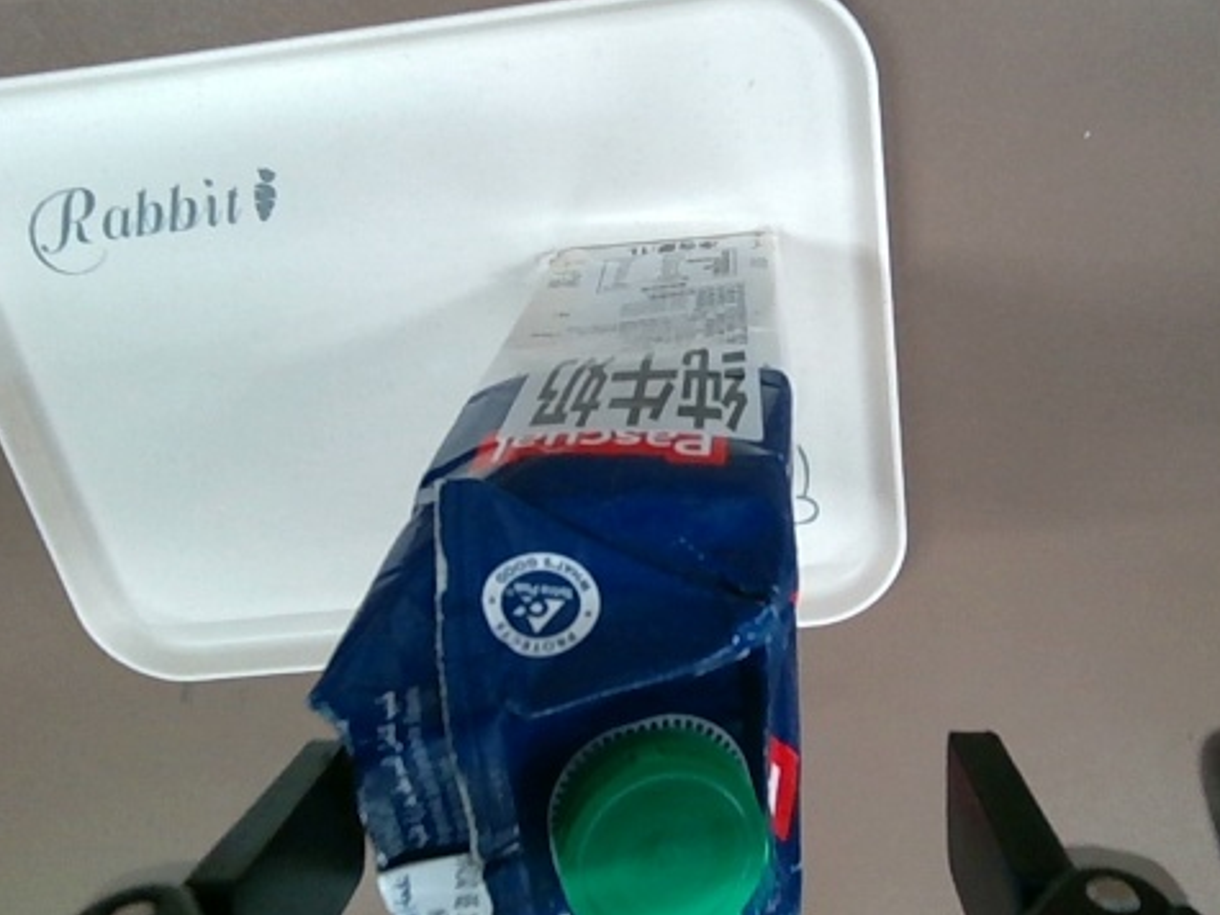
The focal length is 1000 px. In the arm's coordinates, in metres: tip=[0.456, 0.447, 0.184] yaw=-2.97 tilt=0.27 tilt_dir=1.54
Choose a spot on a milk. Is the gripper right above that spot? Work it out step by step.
Milk: pixel (599, 656)
Spot straight below the gripper: (654, 751)
Gap right in the picture ≈ -0.005 m
Gap up in the picture ≈ 0.027 m
Picture right, in the arm's axes = (cos(yaw), sin(yaw)) = (cos(-2.97), sin(-2.97)) = (-0.985, -0.171)
Picture up, in the arm's axes = (-sin(yaw), cos(yaw)) = (0.171, -0.985)
Move = gap right × picture right + gap up × picture up = -0.005 × (-0.985, -0.171) + 0.027 × (0.171, -0.985) = (0.010, -0.026) m
New position = tip + move = (0.456, 0.447) + (0.010, -0.026) = (0.466, 0.421) m
Length of the move = √(0.010² + (-0.026)²) = 0.028 m
Lined up (within 0.02 m)? 0.028 ≥ 0.02, so no
